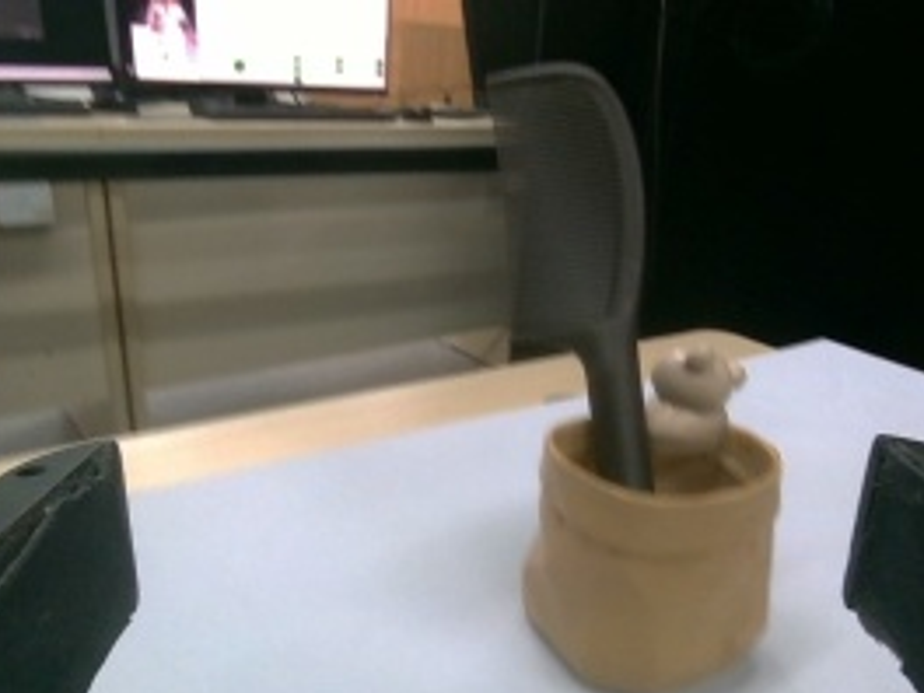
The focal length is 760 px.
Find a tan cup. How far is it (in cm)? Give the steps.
Pixel: (645, 565)
Endpoints: (536, 544), (769, 570)
Span in pixels = √((769 - 536)² + (570 - 544)²) = 234 px
Real span ≈ 7.6 cm
Depth = focal length × real span / span in pixels = 760 × 7.6 / 234 = 24.7 cm
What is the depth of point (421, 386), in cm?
53.7
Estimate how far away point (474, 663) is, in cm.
26.3
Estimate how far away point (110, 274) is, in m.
1.357
